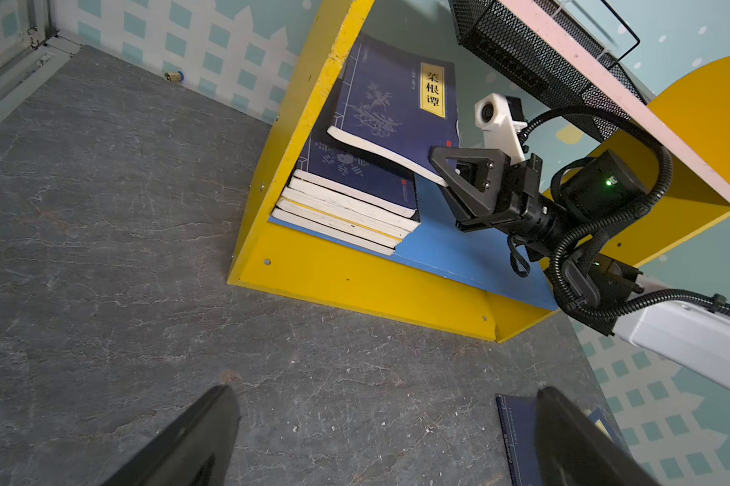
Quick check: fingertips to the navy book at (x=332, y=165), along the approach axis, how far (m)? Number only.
0.254
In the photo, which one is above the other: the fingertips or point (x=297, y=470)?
the fingertips
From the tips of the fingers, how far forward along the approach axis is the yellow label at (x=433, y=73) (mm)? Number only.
378
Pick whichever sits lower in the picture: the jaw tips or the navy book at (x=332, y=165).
the jaw tips
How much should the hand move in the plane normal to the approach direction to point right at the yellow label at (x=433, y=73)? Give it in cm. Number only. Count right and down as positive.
+6.9, -5.7
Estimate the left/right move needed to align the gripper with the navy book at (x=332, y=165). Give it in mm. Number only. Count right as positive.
-46
